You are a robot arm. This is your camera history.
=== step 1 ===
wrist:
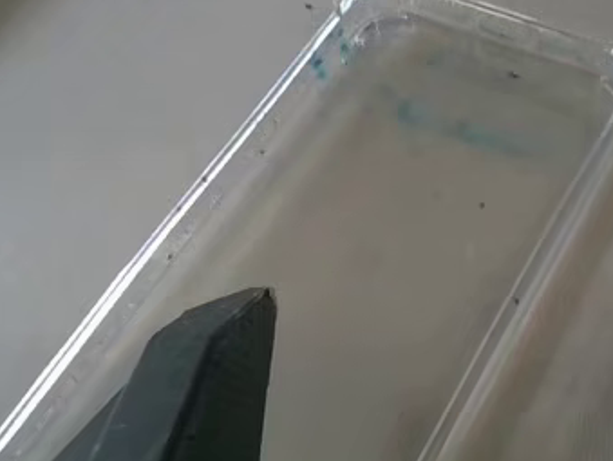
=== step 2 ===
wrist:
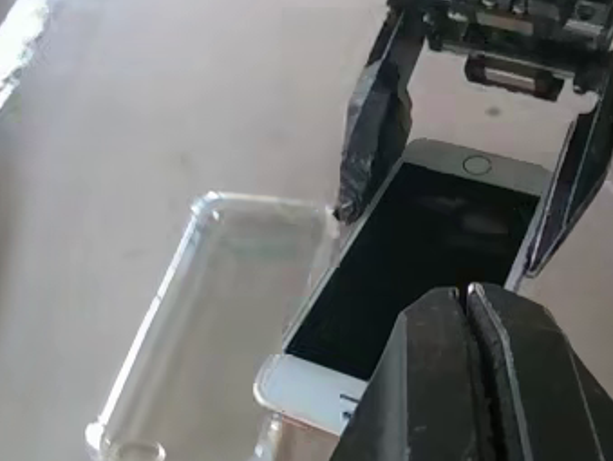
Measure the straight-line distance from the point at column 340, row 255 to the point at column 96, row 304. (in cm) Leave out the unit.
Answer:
11.5
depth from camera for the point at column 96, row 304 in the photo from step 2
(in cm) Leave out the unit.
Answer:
29.6
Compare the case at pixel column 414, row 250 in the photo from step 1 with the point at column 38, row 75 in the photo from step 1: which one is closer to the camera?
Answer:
case at pixel column 414, row 250 in the photo from step 1
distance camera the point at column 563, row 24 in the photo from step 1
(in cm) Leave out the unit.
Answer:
14.5
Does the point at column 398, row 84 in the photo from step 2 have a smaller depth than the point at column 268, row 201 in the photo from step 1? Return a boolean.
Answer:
false
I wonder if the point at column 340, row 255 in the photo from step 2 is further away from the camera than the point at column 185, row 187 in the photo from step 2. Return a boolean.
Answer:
false
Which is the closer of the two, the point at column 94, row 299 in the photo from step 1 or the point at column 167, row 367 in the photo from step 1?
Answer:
point at column 167, row 367 in the photo from step 1
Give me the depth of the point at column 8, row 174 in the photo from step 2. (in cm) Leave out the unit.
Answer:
36.1
